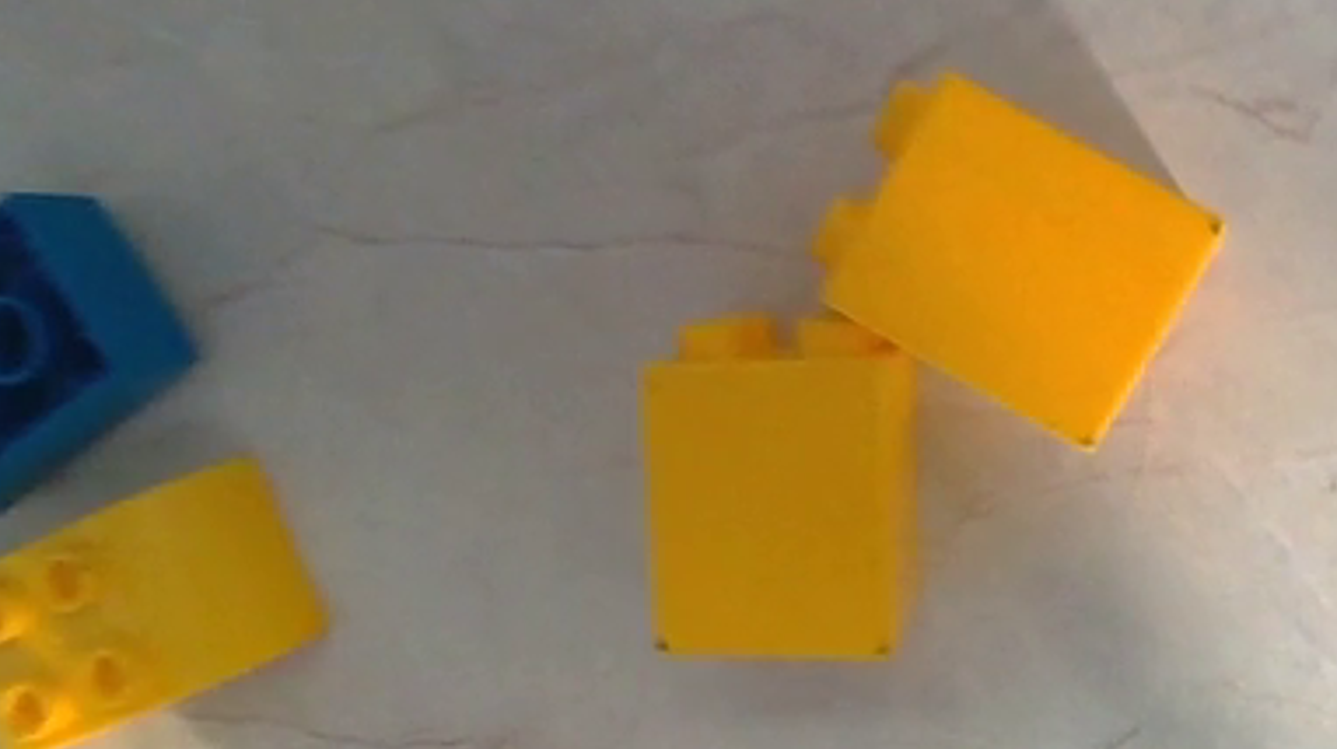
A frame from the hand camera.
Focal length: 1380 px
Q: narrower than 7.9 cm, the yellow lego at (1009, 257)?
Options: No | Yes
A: Yes
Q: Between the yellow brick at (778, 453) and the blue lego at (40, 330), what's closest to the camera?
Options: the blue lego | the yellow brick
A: the yellow brick
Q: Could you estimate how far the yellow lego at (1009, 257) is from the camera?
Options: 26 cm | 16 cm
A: 16 cm
